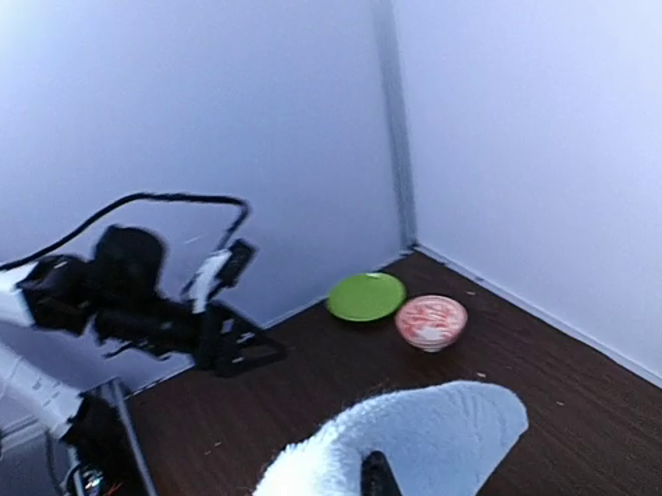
Between the surface at 131,90 and the surface at 239,147, the nearer to the camera turns out to be the surface at 131,90.
The distance from the camera to the surface at 144,54 is 62.1 centimeters.
A string stretched from the surface at 212,487 to the surface at 131,90 would measure 61.2 centimeters.
The actual distance between the surface at 239,147 and the surface at 422,86 is close to 37.5 centimeters.
The surface at 422,86 sits 84.0 centimeters from the camera.
In this image, the surface at 300,330 is behind the surface at 212,487 by roughly 27.1 centimeters.
The direct distance between the surface at 300,330 and the surface at 144,54 works out to 56.4 centimeters.
